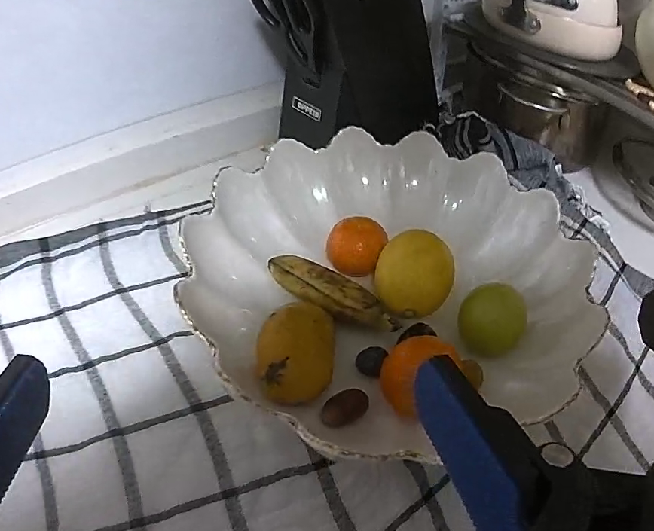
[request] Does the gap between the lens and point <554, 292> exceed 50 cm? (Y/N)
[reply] N.
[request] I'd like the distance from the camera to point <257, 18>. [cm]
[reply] 41.4
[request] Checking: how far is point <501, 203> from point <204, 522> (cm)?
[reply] 31.5
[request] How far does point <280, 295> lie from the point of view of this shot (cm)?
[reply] 33.6
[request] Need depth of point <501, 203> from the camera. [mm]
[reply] 364
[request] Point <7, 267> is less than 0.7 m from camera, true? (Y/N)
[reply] Y.
